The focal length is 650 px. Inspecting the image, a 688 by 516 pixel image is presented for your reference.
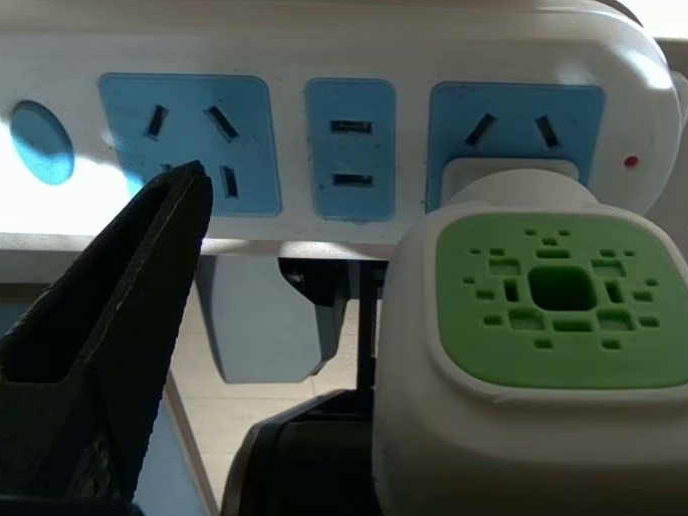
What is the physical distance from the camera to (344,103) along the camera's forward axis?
0.146 meters

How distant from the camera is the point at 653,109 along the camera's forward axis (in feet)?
0.454

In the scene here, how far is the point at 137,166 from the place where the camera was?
0.162 m

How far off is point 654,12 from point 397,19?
6.9 centimetres

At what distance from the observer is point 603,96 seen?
137 mm

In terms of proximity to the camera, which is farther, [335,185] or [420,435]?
[335,185]

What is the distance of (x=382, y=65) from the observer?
0.140m

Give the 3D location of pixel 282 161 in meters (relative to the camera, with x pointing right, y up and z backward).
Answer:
(-0.015, 0.024, -0.158)

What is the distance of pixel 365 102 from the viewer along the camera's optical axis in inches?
5.74

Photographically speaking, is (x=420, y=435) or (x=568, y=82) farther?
(x=568, y=82)

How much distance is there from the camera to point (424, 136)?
5.84 inches

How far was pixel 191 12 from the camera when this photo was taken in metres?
0.148

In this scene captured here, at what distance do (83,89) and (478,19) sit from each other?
0.092 meters

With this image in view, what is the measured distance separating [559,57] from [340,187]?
6.0cm

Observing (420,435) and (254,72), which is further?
(254,72)

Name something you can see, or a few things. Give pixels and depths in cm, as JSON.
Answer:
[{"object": "power strip", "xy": [262, 33], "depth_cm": 14.2}]

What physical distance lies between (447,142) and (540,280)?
0.058 meters

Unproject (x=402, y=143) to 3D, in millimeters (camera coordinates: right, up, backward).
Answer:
(14, 27, -150)
